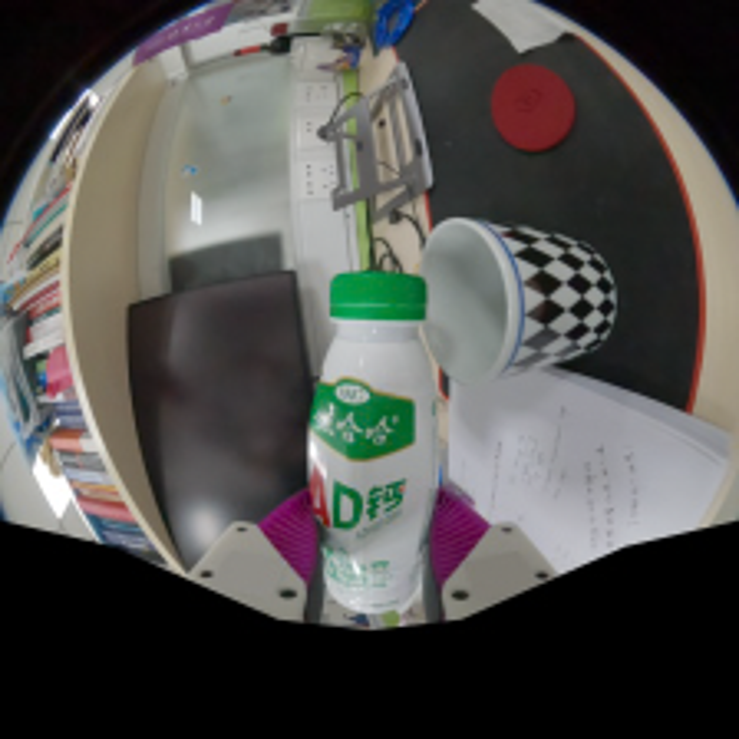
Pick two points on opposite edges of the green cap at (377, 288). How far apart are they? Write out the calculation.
True size ≈ 1.5 cm
Edges: (377, 272), (377, 318)
Size in the image = 318 - 272 = 46 px
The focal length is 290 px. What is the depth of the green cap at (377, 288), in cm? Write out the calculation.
Distance = focal length · true size / size in the image = 290 · 1.5 / 46 = 9.5 cm
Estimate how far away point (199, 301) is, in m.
0.399
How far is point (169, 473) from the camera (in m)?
0.364
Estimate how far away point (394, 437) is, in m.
0.092
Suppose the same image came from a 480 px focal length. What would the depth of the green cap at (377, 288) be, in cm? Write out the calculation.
Distance = focal length · true size / size in the image = 480 · 1.5 / 46 = 15.7 cm
